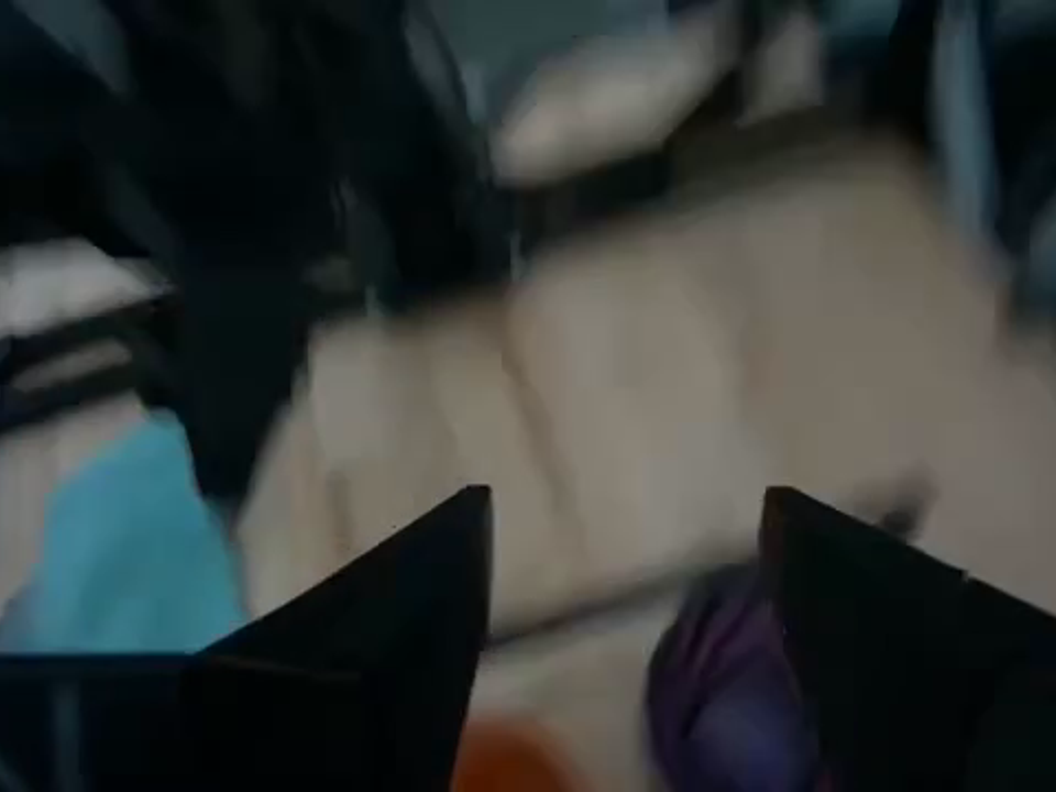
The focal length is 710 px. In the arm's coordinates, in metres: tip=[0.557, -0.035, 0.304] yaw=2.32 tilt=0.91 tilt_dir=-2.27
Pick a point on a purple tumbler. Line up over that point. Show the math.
Purple tumbler: at (727, 647)
Going straight down, the gripper lands at: (675, 668)
Offset right in the image: about 0.015 m
Offset up in the image: about 0.005 m
Image right, in the arm's axes = (cos(yaw), sin(yaw)) = (cos(2.32), sin(2.32)) = (-0.681, 0.732)
Image up, in the arm's axes = (-sin(yaw), cos(yaw)) = (-0.732, -0.681)
Move = offset right * image right + offset up * image up = 0.015 * (-0.681, 0.732) + 0.005 * (-0.732, -0.681) = (-0.014, 0.008) m
Goal = tip + move = (0.557, -0.035) + (-0.014, 0.008) = (0.543, -0.027) m
Distance to move = sqrt((-0.014)^2 + 0.008^2) = 0.016 m
Already lined up (within 0.02 m)? 0.016 < 0.02, so yes
